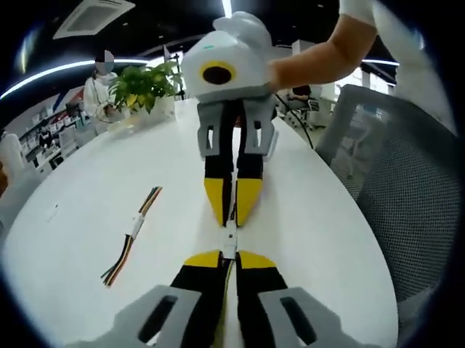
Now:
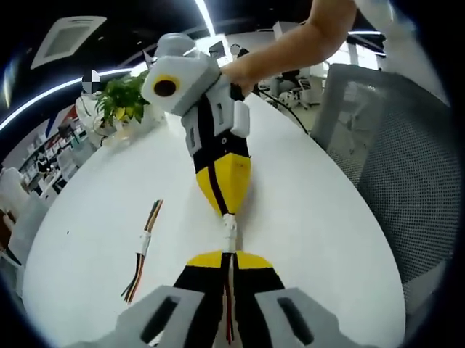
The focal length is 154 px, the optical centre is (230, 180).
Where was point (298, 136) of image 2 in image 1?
[304, 150]
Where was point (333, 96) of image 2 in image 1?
[342, 114]
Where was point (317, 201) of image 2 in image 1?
[317, 208]
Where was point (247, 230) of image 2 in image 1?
[246, 226]
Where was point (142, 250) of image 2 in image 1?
[133, 232]
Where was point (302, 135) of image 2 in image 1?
[308, 150]
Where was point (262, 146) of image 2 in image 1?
hidden
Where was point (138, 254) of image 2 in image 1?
[127, 235]
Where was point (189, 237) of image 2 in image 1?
[185, 226]
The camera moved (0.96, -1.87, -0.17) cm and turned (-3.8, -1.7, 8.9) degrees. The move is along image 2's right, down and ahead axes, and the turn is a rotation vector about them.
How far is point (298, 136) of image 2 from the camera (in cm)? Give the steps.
In image 1: (304, 150)
Lens distortion: too large to triangulate
Depth by eye ≈ 28.9 cm
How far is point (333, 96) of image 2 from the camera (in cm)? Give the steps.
In image 1: (342, 114)
Lens distortion: too large to triangulate
Depth by eye ≈ 20.6 cm
